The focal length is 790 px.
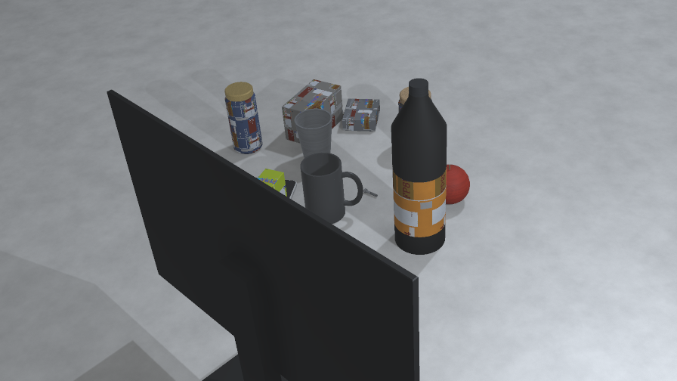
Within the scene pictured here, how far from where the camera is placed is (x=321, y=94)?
5.392 ft

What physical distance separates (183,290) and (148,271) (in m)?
0.211

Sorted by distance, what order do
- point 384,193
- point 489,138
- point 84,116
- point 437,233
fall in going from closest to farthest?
point 437,233, point 384,193, point 489,138, point 84,116

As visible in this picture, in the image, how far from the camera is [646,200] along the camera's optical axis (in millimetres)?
1429

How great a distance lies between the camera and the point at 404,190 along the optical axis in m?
1.282

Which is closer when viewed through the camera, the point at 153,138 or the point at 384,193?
the point at 153,138

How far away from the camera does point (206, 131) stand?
1.713 metres

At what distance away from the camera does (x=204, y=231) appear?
101.6 centimetres

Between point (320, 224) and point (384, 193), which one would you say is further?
point (384, 193)

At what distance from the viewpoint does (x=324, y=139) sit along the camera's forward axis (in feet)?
5.061

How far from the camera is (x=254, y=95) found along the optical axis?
1578 millimetres

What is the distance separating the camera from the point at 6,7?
232.3cm

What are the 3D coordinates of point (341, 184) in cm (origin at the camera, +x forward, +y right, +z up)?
(141.2, 0.6, 1.0)

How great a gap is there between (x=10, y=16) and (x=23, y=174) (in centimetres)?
84.4

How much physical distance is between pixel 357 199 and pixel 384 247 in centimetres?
10.7

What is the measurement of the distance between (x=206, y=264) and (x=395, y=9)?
1.262 m

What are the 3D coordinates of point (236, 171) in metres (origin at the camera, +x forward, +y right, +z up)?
(0.869, -0.111, 0.020)
